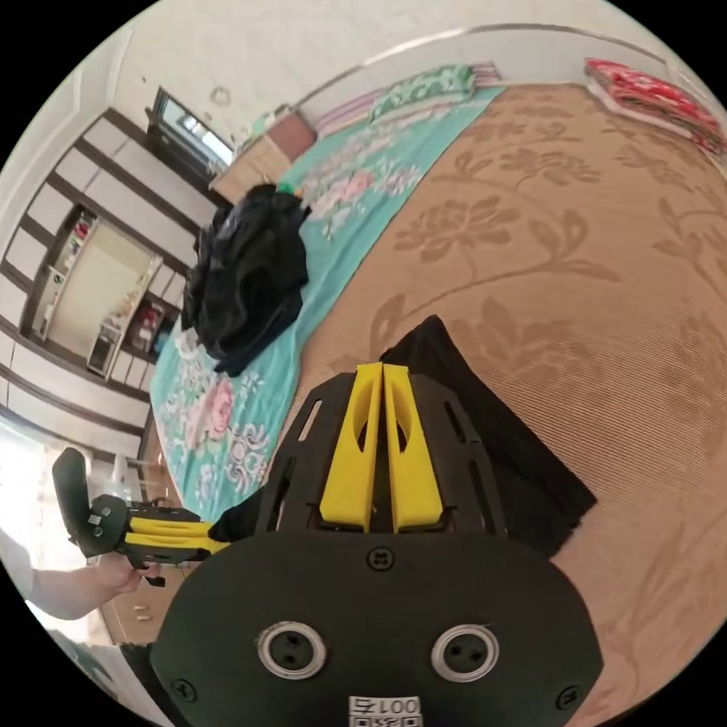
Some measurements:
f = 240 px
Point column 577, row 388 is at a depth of 16.5 centimetres.
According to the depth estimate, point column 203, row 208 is 221.0 centimetres from the camera.
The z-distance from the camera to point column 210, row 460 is 39.2 centimetres.
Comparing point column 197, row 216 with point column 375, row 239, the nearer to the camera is point column 375, row 239.
